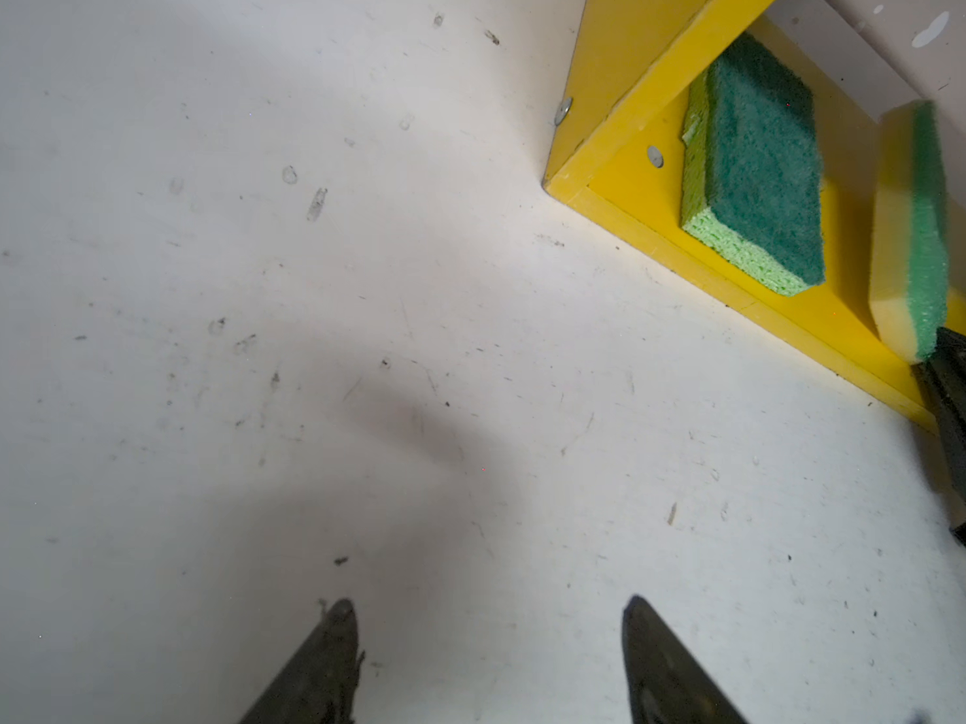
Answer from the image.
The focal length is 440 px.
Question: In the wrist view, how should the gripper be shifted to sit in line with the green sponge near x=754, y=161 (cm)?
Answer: Right: 11.5 centimeters, then up: 7.6 centimeters.

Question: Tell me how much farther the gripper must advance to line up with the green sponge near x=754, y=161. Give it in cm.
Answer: Approx. 14.4 centimeters.

